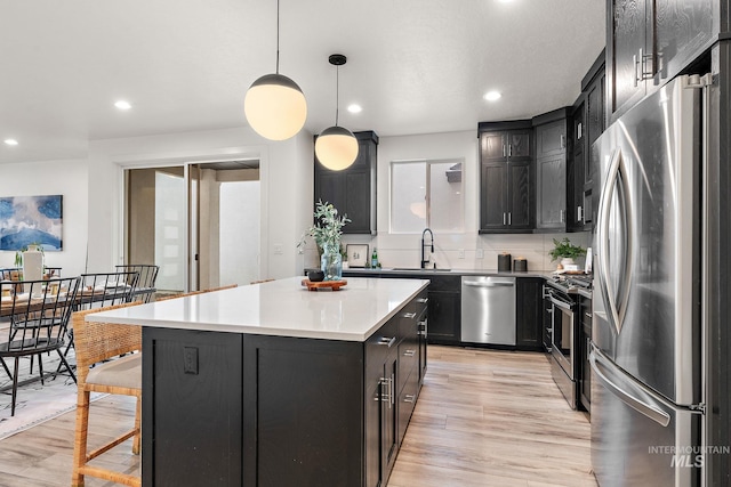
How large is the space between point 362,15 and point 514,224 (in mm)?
3105

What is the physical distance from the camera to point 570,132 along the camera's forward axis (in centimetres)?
415

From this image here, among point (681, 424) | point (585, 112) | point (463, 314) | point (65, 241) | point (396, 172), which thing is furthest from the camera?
point (65, 241)

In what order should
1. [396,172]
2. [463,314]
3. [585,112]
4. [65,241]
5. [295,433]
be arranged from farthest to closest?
1. [65,241]
2. [396,172]
3. [463,314]
4. [585,112]
5. [295,433]

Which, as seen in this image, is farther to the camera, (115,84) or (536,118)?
(536,118)

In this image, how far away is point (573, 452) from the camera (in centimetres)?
225

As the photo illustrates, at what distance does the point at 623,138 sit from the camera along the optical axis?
59.2 inches

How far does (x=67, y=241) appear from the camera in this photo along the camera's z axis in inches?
267

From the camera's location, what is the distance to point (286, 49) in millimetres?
2941

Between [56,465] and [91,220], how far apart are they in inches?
170

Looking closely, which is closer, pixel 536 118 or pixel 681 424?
pixel 681 424

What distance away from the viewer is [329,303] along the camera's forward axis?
80.4 inches

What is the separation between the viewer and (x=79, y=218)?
6715 millimetres

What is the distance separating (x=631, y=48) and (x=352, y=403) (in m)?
1.84

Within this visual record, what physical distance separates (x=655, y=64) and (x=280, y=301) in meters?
1.93

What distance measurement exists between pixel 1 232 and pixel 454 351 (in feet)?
27.2

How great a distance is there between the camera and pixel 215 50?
296 cm

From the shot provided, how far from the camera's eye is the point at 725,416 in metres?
1.10

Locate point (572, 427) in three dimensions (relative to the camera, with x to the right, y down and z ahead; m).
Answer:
(1.37, 1.21, 2.57)

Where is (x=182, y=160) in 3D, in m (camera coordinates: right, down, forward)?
(-2.45, -1.11, 5.21)

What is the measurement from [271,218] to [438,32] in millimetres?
2957

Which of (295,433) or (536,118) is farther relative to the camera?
(536,118)

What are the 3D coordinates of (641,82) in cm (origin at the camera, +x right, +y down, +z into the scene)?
(108, -63, 153)
